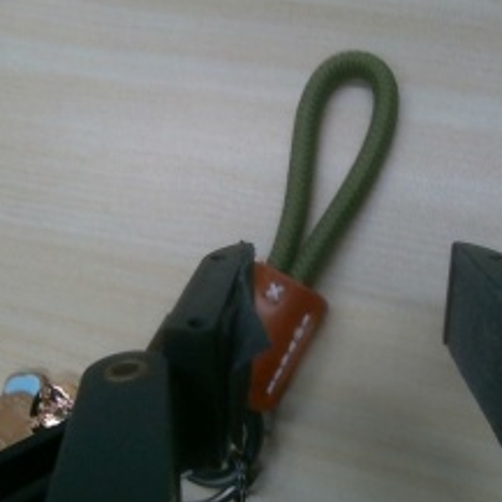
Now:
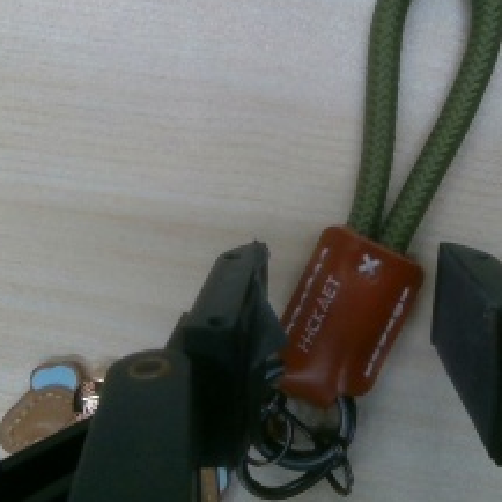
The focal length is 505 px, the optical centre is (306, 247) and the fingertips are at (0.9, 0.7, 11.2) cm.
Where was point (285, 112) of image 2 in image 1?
[230, 178]
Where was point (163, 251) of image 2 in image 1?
[128, 283]
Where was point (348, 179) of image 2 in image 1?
[272, 229]
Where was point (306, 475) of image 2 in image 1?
[217, 493]
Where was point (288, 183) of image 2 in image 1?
[228, 232]
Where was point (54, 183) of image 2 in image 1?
[56, 227]
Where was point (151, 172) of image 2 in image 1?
[128, 221]
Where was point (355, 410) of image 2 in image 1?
[260, 430]
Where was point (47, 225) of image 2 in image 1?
[46, 259]
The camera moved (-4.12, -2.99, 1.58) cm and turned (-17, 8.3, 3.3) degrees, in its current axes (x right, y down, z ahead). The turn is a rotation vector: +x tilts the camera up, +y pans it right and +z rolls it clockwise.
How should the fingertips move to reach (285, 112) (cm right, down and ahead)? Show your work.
Match in image 1: (230, 178)
Lens distortion: small
With the camera's turn undone = (230, 178) rotated by (17, -8.3, -3.3) degrees = (133, 16)
Shift in x = 133 - 285 = -152 px
Pixels from centre = 133 - 306 = -173 px
Depth = (focal length · move right - pixels from centre · move ahead) / shift = (505 · (-4.12) - (-173) · 1.58) / (-152) = (-2080.6 - (-273.34)) / (-152) = -1807.26 / (-152) = 11.9 cm
Right of the camera = (x - centre x) · depth / focal length = (285 - 306) · 11.9 / 505 = -0.5 cm
Down from the camera = (y - centre y) · depth / focal length = (112 - 247) · 11.9 / 505 = -3.2 cm
Offset = (right, down, depth) - fingertips = (-0.5, -3.2, 11.9) - (0.9, 0.7, 11.2) = (-1.4, -3.9, 0.7) cm
If I closed now, would that point be between the fingertips? no
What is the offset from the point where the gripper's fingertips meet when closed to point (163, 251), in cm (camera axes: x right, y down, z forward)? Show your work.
Match in image 1: (128, 283)
Lens distortion: small
With the camera's turn undone = (128, 283) rotated by (17, -8.3, -3.3) degrees = (34, 142)
Shift in x = 34 - 163 = -129 px
Pixels from centre = 34 - 306 = -272 px
Depth = (focal length · move right - pixels from centre · move ahead) / shift = (505 · (-4.12) - (-272) · 1.58) / (-129) = (-2080.6 - (-429.76)) / (-129) = -1650.84 / (-129) = 12.8 cm
Right of the camera = (x - centre x) · depth / focal length = (163 - 306) · 12.8 / 505 = -3.6 cm
Down from the camera = (y - centre y) · depth / focal length = (251 - 247) · 12.8 / 505 = 0.1 cm
Offset = (right, down, depth) - fingertips = (-3.6, 0.1, 12.8) - (0.9, 0.7, 11.2) = (-4.5, -0.6, 1.6) cm
If I closed now, would that point be between the fingertips? no
